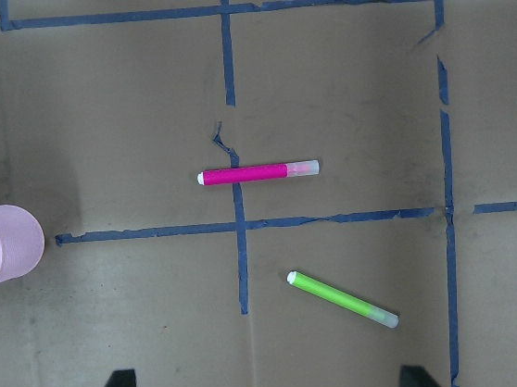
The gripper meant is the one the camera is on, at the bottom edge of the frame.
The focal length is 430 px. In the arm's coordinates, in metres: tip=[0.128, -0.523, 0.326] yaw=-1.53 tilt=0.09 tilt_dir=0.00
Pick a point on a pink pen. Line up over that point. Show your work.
Pink pen: at (308, 167)
Going straight down, the gripper lands at: (244, 273)
Error right in the image ≈ 0.074 m
Error up in the image ≈ 0.119 m
Image right, in the arm's axes = (cos(yaw), sin(yaw)) = (cos(-1.53), sin(-1.53)) = (0.041, -0.999)
Image up, in the arm's axes = (-sin(yaw), cos(yaw)) = (0.999, 0.041)
Move = error right × image right + error up × image up = 0.074 × (0.041, -0.999) + 0.119 × (0.999, 0.041) = (0.122, -0.069) m
Goal = tip + move = (0.128, -0.523) + (0.122, -0.069) = (0.250, -0.592) m
Distance to move = √(0.122² + (-0.069)²) = 0.140 m
Already lined up (within 0.02 m)? 0.140 ≥ 0.02, so no
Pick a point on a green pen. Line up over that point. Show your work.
Green pen: at (298, 280)
Going straight down, the gripper lands at: (244, 273)
Error right in the image ≈ 0.061 m
Error up in the image ≈ -0.006 m
Image right, in the arm's axes = (cos(yaw), sin(yaw)) = (cos(-1.53), sin(-1.53)) = (0.041, -0.999)
Image up, in the arm's axes = (-sin(yaw), cos(yaw)) = (0.999, 0.041)
Move = error right × image right + error up × image up = 0.061 × (0.041, -0.999) + (-0.006) × (0.999, 0.041) = (-0.003, -0.061) m
Goal = tip + move = (0.128, -0.523) + (-0.003, -0.061) = (0.125, -0.584) m
Distance to move = √((-0.003)² + (-0.061)²) = 0.061 m
Already lined up (within 0.02 m)? 0.061 ≥ 0.02, so no
